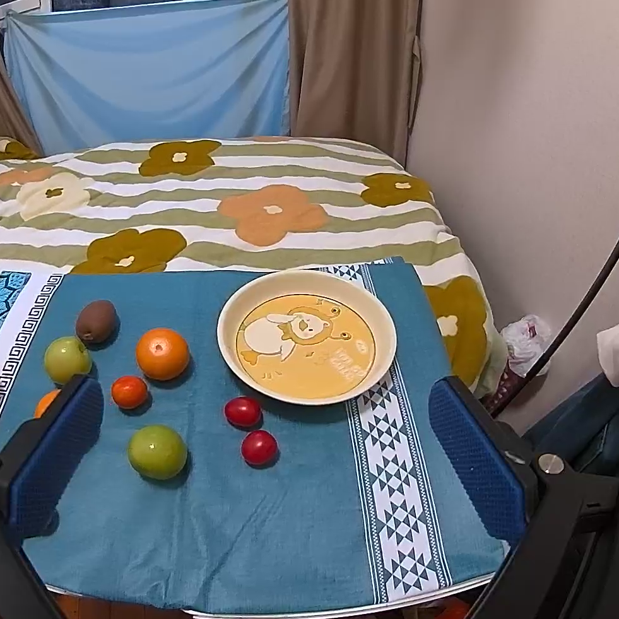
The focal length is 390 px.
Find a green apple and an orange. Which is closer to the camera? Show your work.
Green apple: at (159, 454), depth ≈ 29.7 cm
Orange: at (162, 351), depth ≈ 38.7 cm
Compare the depths: 29.7 < 38.7
Closer: green apple
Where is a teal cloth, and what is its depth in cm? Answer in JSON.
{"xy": [225, 539], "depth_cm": 27.2}
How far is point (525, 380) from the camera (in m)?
0.619
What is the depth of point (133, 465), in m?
0.300
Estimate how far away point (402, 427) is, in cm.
35.7
